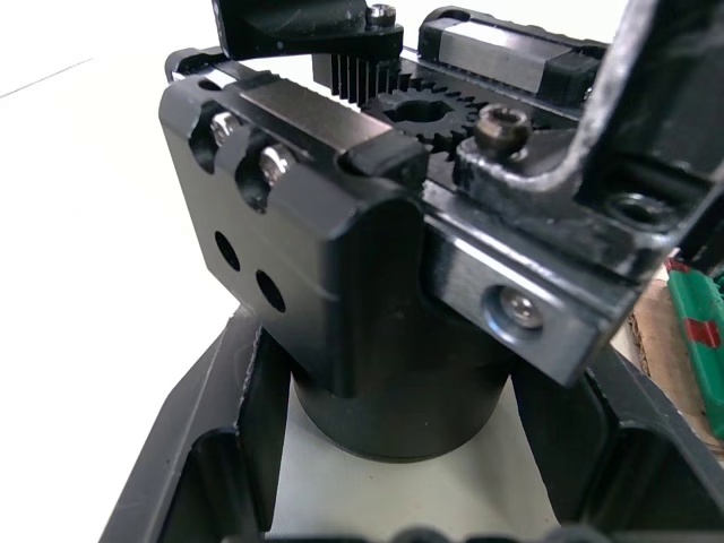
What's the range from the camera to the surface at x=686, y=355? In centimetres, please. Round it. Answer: 10 centimetres.
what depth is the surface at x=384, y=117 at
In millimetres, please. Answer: 62 millimetres.
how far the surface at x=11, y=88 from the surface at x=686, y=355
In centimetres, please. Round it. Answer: 29 centimetres.
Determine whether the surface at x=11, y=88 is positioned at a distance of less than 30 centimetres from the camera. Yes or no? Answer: Yes.
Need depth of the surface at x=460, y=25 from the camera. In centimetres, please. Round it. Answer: 7 centimetres.
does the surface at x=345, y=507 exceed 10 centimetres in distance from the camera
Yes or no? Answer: No.
